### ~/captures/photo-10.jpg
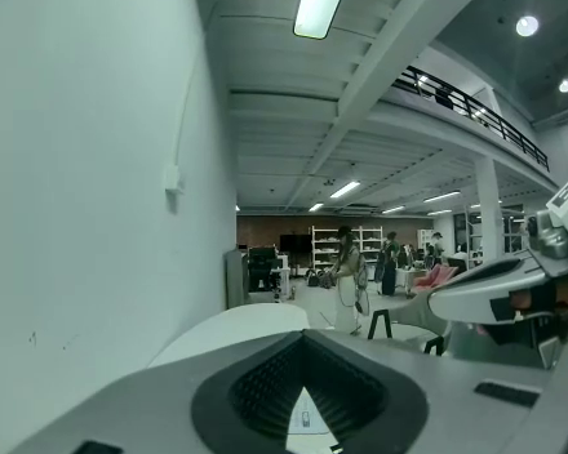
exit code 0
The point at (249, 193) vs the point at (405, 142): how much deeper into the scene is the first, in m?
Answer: 2.15
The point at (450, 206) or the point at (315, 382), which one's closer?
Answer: point at (315, 382)
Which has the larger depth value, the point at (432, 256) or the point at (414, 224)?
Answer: point at (414, 224)
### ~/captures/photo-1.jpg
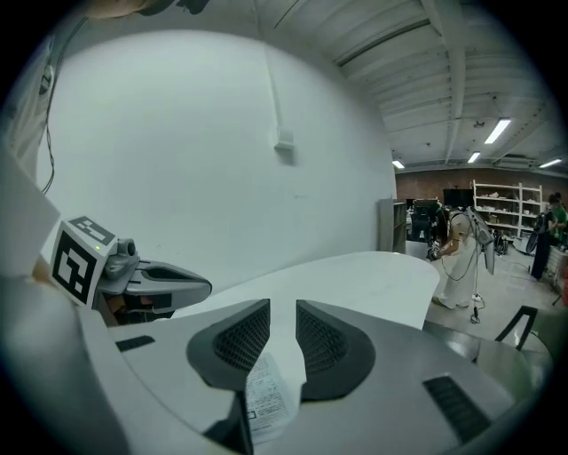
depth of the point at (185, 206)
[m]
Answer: 0.39
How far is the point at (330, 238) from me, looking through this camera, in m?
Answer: 0.77
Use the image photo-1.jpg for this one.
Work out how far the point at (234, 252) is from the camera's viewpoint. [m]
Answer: 0.49
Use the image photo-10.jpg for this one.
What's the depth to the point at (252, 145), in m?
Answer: 2.88
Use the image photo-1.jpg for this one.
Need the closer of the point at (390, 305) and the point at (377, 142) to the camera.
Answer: point at (390, 305)
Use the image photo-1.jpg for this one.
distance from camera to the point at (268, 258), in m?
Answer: 0.57
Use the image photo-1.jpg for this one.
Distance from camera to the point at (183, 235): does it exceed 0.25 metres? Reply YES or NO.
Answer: YES
